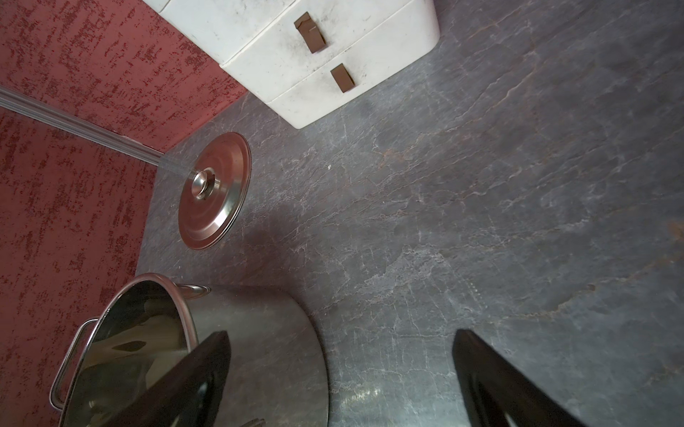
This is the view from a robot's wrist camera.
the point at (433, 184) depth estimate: 11 in
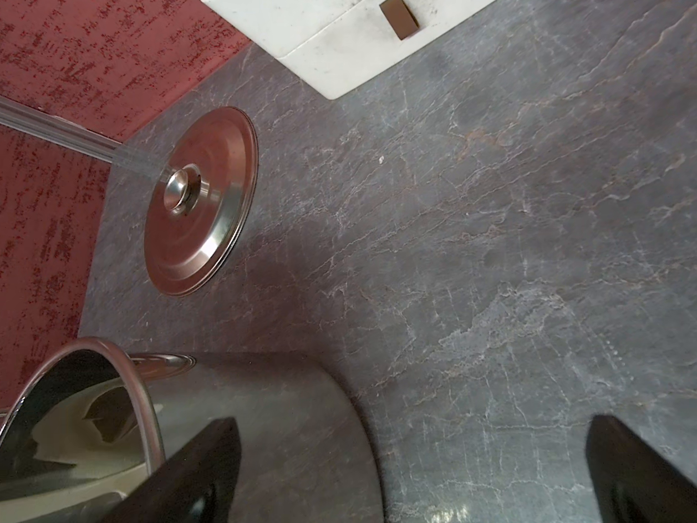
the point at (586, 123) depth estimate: 10 in
